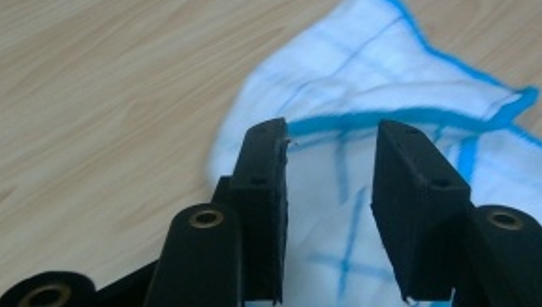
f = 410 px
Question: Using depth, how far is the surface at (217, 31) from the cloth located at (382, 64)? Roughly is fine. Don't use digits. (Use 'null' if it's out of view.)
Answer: One hundred nine millimetres.

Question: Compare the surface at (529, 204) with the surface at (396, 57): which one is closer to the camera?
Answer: The surface at (529, 204).

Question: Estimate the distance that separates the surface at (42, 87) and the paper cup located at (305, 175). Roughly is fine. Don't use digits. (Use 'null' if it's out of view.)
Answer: null

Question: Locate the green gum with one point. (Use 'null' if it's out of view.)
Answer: null

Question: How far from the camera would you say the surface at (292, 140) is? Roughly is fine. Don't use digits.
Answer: Two hundred seven millimetres.

